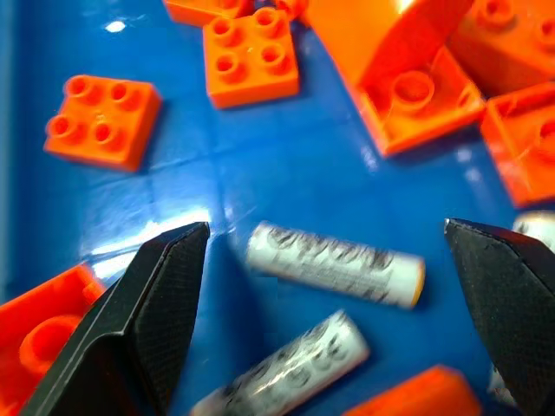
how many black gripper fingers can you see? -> two of them
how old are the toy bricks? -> i can't tell their age from a photo.
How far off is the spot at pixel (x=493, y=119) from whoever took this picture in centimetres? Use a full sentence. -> The depth of the spot at pixel (x=493, y=119) is 10.3 centimeters.
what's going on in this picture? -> a black gripper is over a shiny blue surface with orange toy bricks and white cylinders with dark markings that look like batteries.
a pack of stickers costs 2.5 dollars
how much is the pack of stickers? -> 2.5 dollars
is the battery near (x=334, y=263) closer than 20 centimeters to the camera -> Yes.
